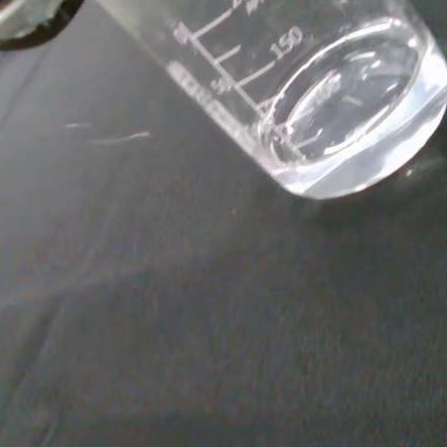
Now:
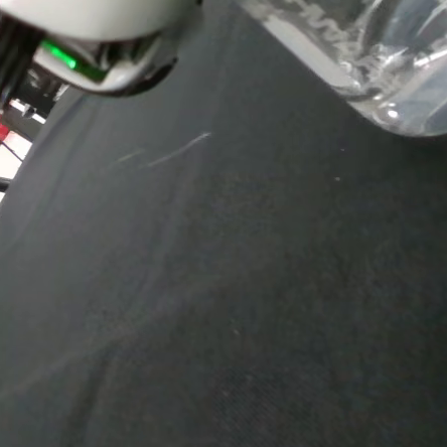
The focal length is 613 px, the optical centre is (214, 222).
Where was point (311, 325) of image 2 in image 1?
[204, 311]
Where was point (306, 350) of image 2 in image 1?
[199, 327]
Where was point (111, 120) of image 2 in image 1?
[57, 78]
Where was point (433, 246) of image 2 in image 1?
[279, 277]
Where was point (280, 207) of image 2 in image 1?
[195, 220]
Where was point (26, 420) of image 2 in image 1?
out of view
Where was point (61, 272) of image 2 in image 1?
[9, 220]
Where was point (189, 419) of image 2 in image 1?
[119, 359]
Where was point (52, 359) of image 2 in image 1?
[5, 296]
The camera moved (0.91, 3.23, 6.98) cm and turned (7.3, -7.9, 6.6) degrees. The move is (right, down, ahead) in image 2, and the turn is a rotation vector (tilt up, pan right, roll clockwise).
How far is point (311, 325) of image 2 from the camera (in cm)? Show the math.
Match in image 1: (204, 311)
Lens distortion: small
Corrected for the turn = (204, 311) rotated by (-7.3, 7.9, -6.6) degrees = (305, 389)
Shift in y = 389 - 325 = 64 px
Pixels from centre = 389 - 222 = 167 px
Depth = (focal length * move down - pixels from centre * move ahead) / shift = (613 * 3.23 - 167 * 6.98) / 64 = (1979.99 - 1165.66) / 64 = 814.33 / 64 = 12.7 cm
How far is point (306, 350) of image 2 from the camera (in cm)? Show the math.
Match in image 1: (199, 327)
Lens distortion: small
Corrected for the turn = (199, 327) rotated by (-7.3, 7.9, -6.6) degrees = (302, 407)
Shift in y = 407 - 350 = 57 px
Pixels from centre = 407 - 222 = 185 px
Depth = (focal length * move down - pixels from centre * move ahead) / shift = (613 * 3.23 - 185 * 6.98) / 57 = (1979.99 - 1291.3) / 57 = 688.69 / 57 = 12.1 cm
